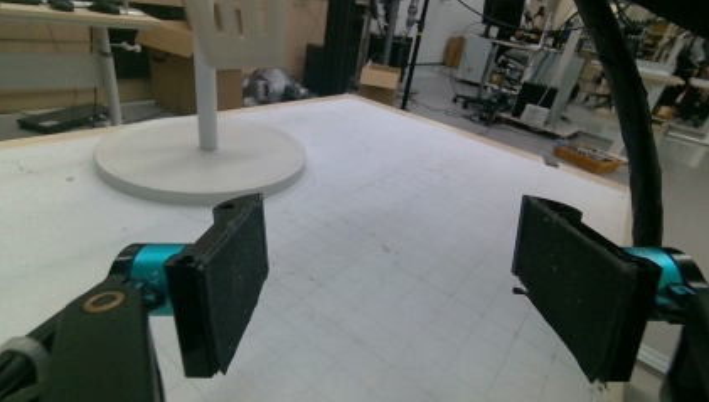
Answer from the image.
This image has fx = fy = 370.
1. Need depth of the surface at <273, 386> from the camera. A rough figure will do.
18 centimetres
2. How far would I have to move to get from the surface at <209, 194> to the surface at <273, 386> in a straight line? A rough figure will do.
18 centimetres
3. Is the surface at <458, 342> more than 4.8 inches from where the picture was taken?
yep
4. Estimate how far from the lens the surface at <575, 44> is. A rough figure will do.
324 centimetres
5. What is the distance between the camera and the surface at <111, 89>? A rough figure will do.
173 centimetres
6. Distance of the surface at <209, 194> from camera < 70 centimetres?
yep
